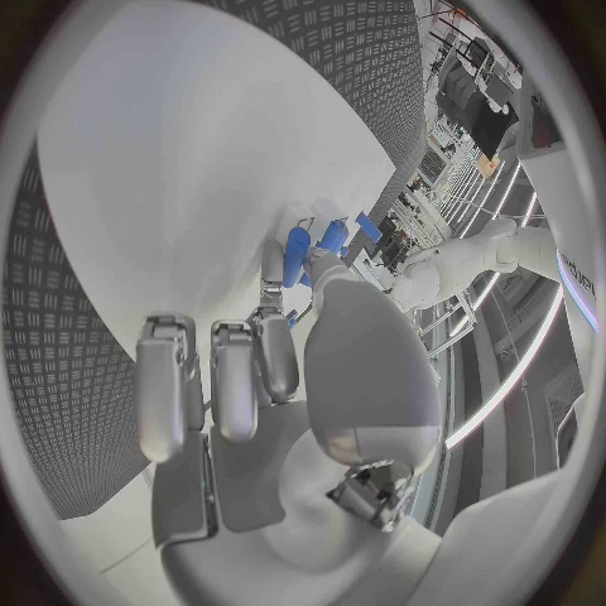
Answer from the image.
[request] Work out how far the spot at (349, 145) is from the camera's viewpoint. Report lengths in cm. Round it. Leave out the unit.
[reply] 10
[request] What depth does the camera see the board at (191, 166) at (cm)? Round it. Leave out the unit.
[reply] 4
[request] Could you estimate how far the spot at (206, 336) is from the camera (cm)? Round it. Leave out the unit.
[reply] 13
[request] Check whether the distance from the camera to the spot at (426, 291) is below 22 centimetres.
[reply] no
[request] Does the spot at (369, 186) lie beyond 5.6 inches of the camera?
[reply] yes
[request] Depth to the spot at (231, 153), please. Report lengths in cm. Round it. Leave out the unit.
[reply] 5
